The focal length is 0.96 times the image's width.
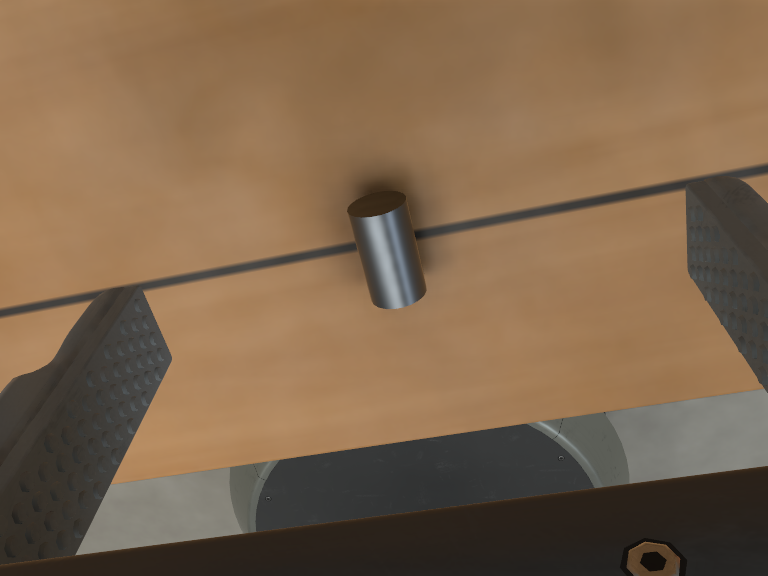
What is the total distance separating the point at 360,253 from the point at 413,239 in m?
0.01

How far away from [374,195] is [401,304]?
0.03 metres

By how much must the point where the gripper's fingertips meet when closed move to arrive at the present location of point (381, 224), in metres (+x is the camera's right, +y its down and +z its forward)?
(-0.006, -0.014, 0.036)

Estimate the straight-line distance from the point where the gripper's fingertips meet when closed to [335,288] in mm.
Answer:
68

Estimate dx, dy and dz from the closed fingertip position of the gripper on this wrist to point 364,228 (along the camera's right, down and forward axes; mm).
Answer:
(-10, -13, 38)

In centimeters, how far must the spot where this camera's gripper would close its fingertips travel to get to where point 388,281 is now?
4.5

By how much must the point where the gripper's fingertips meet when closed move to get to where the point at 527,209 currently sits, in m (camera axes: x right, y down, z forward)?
(0.034, -0.019, 0.050)

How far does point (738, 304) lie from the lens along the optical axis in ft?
0.39

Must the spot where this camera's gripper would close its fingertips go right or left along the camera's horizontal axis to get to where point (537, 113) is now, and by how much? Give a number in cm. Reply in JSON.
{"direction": "right", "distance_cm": 3.4}

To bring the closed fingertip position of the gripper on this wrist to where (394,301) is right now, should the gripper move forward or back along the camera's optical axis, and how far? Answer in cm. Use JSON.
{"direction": "forward", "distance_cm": 4.7}

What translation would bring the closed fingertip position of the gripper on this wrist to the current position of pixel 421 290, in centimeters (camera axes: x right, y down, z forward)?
(0.5, 0.3, 5.0)

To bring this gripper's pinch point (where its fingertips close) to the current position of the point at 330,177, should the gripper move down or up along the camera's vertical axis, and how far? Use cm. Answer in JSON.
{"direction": "up", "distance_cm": 2.8}

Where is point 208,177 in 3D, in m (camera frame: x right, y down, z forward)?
(-0.048, -0.030, 0.201)

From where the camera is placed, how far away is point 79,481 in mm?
121

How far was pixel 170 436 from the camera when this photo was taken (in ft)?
0.82

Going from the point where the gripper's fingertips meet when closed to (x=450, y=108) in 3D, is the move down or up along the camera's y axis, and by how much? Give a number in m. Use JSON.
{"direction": "up", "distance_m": 0.044}

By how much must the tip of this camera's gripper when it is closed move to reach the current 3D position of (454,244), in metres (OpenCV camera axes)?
(0.015, -0.010, 0.056)

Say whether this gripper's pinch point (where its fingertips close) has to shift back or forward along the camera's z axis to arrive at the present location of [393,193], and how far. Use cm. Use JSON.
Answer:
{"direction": "forward", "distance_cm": 4.5}

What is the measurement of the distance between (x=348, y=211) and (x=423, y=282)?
29 millimetres

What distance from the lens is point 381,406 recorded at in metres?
0.24
